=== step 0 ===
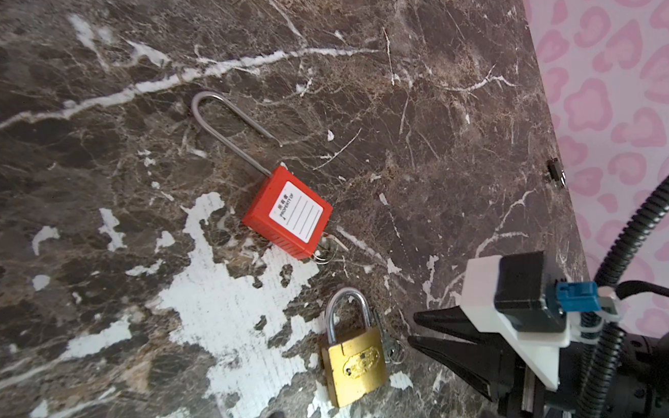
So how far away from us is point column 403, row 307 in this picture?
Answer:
29.0 centimeters.
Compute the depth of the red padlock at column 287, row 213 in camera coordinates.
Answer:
22.3 centimeters.
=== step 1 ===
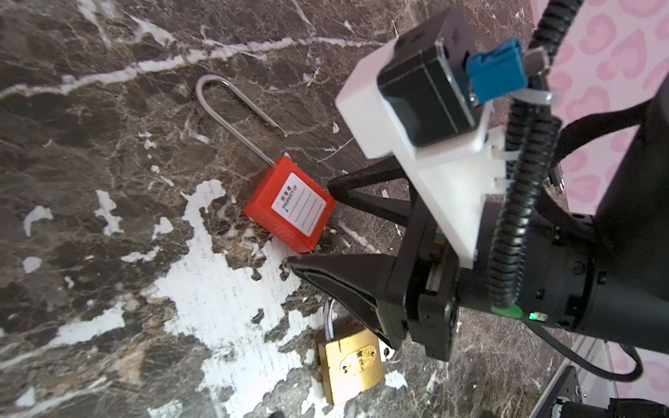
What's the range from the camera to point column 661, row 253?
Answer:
9.9 centimeters.
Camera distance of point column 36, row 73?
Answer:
17.7 centimeters.
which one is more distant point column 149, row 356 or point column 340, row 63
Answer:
Point column 340, row 63.
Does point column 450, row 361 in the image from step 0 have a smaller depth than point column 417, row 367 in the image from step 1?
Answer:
Yes.
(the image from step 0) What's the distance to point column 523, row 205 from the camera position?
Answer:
46.2 centimeters.
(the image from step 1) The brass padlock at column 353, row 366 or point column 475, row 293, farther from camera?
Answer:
The brass padlock at column 353, row 366.
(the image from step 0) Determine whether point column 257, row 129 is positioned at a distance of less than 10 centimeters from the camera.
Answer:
No.
